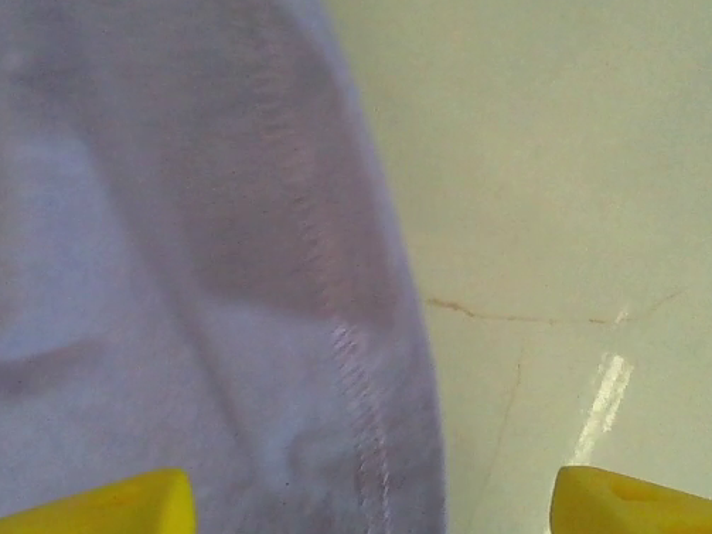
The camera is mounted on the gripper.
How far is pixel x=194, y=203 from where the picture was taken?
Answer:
16.7 centimeters.
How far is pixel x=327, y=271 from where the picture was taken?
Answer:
16.2 centimeters.
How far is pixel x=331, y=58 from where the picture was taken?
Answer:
18.0 centimeters.
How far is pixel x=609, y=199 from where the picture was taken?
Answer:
17.1 centimeters.
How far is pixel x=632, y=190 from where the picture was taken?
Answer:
17.2 centimeters.
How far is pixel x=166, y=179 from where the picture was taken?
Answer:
16.9 centimeters.
